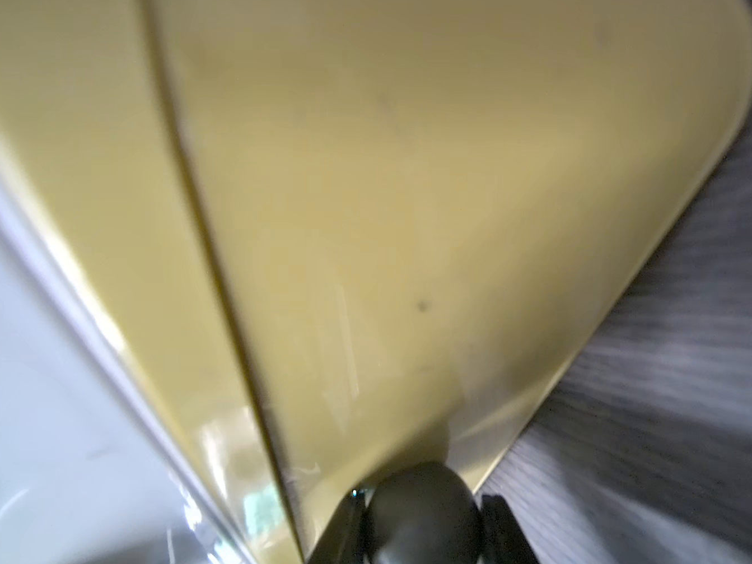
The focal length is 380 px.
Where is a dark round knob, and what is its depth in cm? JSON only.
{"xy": [421, 526], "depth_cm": 7.9}
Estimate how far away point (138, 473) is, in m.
0.060
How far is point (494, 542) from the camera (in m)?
0.078
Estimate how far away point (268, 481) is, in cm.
7.1
